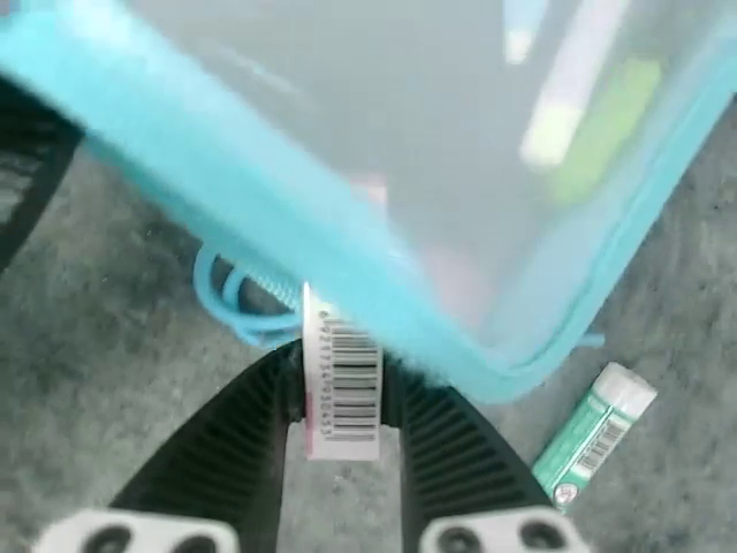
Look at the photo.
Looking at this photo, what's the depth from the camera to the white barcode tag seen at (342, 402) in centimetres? 11.7 cm, roughly.
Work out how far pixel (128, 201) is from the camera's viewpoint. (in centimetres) It's about 18.1 cm away.
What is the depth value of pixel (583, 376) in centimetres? Pixel (583, 376) sits about 20.8 cm away.
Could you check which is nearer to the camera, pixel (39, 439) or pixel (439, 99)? Should be pixel (439, 99).
